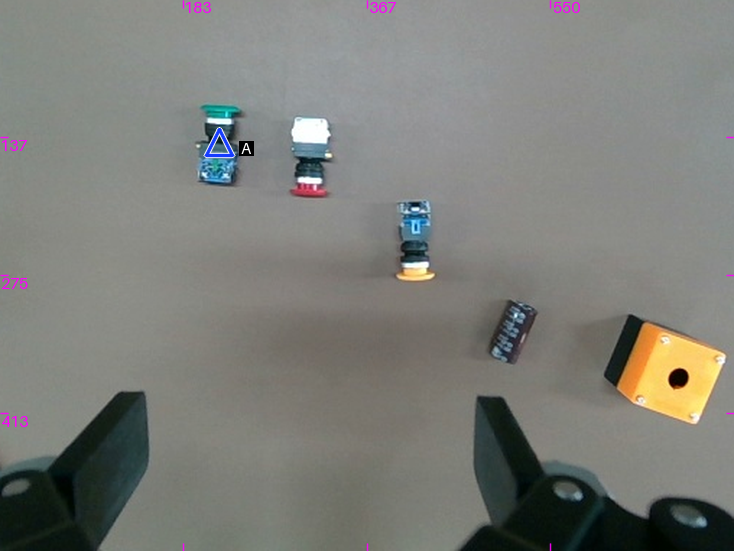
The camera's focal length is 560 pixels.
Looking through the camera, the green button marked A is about 57 cm away.
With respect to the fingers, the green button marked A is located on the left.
